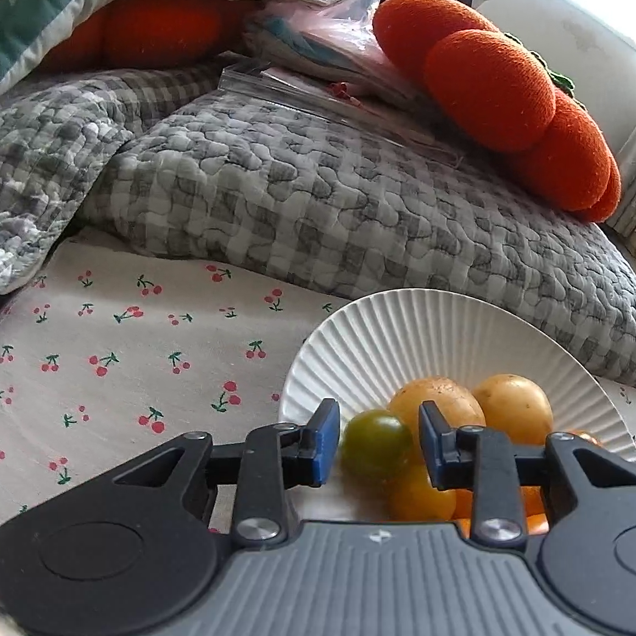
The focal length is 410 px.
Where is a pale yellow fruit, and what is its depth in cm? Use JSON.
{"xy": [515, 405], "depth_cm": 19.9}
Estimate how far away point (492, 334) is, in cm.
25.5
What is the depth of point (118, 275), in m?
0.218
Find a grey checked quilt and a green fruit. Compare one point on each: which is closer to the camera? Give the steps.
Grey checked quilt: pixel (286, 194), depth: about 24.9 cm
Green fruit: pixel (374, 449), depth: about 15.4 cm
Depths: 15.4 < 24.9
Closer: green fruit
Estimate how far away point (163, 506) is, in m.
0.060
